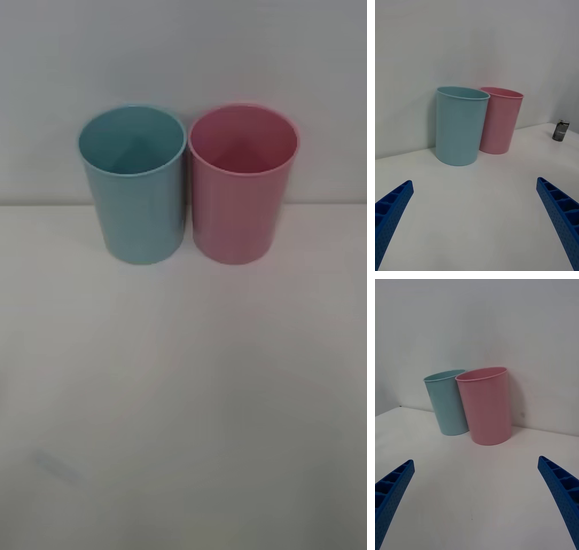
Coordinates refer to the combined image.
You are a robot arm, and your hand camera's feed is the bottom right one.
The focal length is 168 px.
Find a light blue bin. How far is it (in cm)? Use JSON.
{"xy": [446, 402], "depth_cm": 58.8}
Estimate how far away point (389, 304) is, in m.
0.767
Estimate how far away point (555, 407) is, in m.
0.501
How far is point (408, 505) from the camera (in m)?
0.381
